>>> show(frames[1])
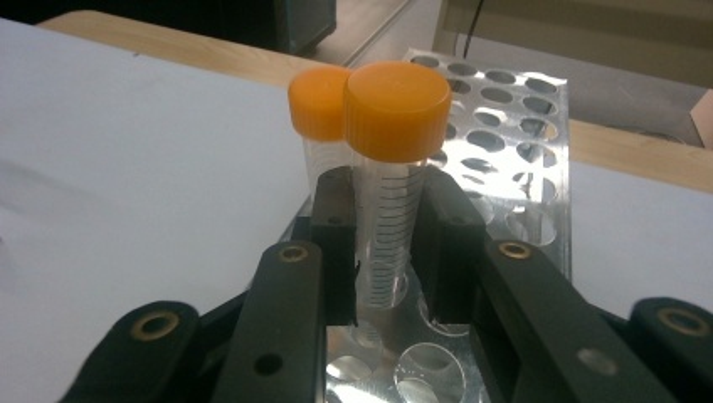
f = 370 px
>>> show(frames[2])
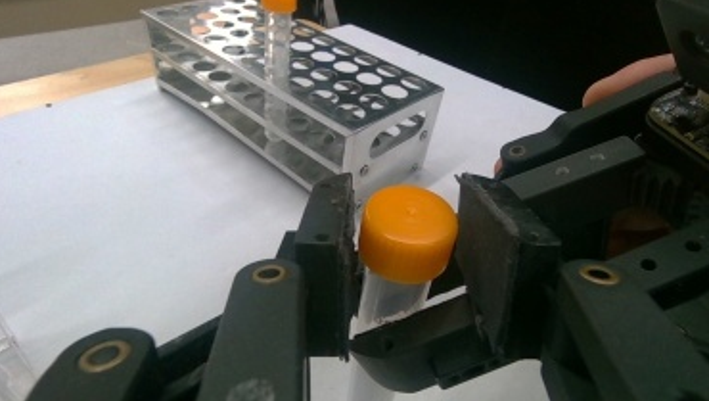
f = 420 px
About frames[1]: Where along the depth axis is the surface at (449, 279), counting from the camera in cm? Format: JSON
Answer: {"estimate_cm": 8.0}
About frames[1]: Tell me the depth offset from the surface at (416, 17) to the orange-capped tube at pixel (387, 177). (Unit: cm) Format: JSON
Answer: {"estimate_cm": -234.0}
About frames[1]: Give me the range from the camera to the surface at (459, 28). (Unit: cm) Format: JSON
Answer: {"estimate_cm": 134.8}
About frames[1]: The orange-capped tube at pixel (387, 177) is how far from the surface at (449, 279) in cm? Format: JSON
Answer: {"estimate_cm": 2.8}
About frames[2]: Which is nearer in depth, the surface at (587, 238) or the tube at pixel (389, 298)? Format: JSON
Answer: {"estimate": "tube at pixel (389, 298)"}
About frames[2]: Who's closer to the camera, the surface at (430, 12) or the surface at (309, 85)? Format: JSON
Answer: {"estimate": "surface at (309, 85)"}
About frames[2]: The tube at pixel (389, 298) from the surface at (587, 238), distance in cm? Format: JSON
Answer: {"estimate_cm": 7.6}
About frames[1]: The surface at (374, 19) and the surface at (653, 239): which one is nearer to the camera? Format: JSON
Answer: {"estimate": "surface at (653, 239)"}
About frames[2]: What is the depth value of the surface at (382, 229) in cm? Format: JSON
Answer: {"estimate_cm": 8.9}
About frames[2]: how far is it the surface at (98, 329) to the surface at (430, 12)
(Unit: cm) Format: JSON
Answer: {"estimate_cm": 123.3}
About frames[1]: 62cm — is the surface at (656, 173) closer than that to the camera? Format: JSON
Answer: {"estimate": true}
